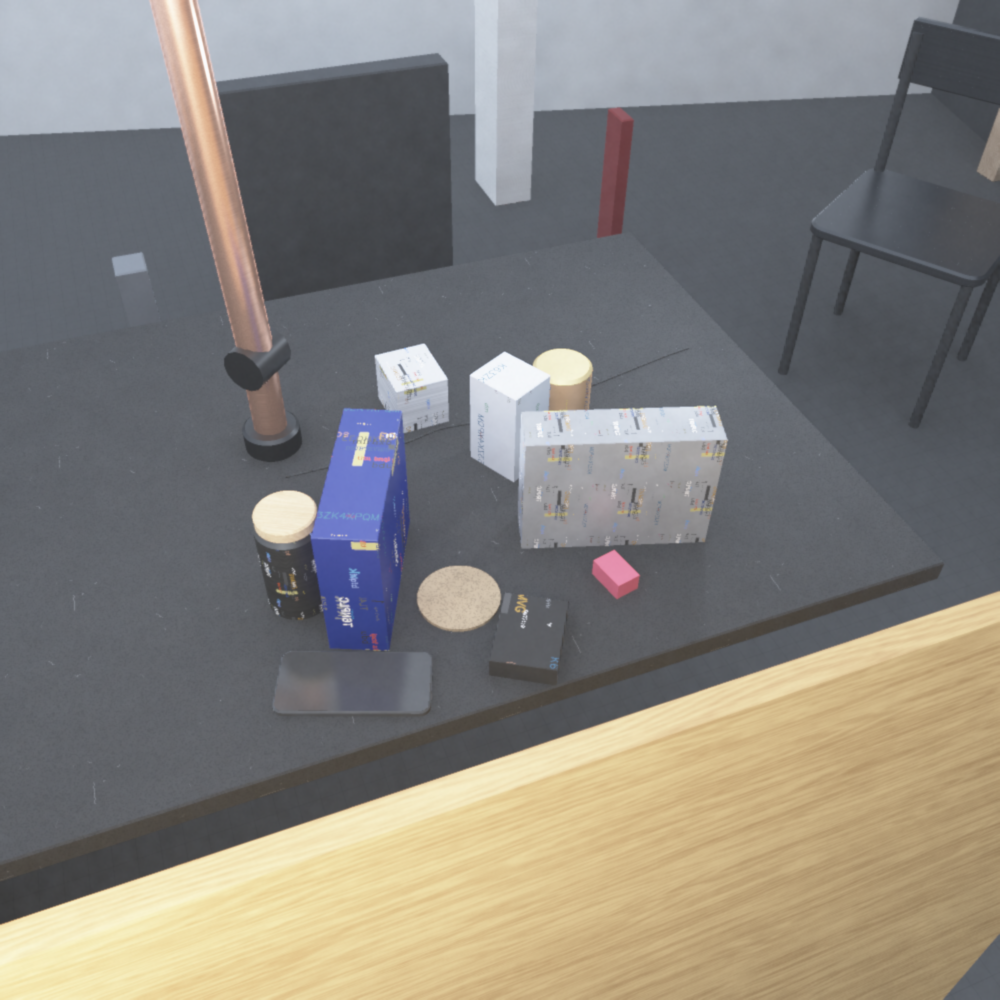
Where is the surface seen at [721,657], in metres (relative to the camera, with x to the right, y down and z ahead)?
(0.467, 0.332, 2.106)

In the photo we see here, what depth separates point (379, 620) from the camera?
40.24 inches

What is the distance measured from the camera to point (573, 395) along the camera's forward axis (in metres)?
1.23

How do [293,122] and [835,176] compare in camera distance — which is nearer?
[293,122]

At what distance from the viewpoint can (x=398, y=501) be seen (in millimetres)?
1082

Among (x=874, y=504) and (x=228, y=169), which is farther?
(x=874, y=504)

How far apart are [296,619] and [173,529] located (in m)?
0.22

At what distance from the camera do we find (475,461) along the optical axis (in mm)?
1276

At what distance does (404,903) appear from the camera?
58.2cm

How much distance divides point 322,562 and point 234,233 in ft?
1.24

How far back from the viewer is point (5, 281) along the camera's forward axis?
312.0 centimetres

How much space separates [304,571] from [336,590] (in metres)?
0.06

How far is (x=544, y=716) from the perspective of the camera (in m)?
2.00

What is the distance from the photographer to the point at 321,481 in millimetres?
1245

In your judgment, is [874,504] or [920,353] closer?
[874,504]

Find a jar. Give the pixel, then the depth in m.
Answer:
[288, 553], 1.006 m

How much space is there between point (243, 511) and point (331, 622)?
0.821 ft

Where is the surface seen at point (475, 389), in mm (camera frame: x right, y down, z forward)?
(-29, -133, 1199)
